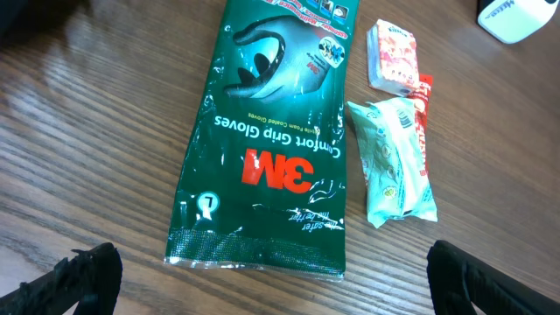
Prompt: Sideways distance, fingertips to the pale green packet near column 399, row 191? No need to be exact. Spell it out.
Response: Right by ten centimetres.

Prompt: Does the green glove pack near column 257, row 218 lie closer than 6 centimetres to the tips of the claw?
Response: No.

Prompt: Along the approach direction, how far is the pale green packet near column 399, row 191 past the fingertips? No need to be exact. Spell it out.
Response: Fourteen centimetres.

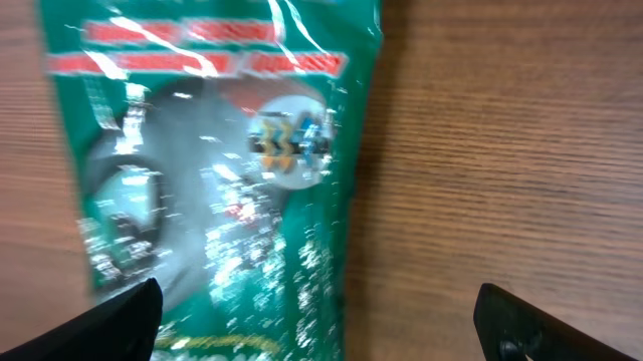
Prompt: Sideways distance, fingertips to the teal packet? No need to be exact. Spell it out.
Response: Left by four centimetres.

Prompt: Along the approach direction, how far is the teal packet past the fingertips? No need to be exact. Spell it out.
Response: Four centimetres.

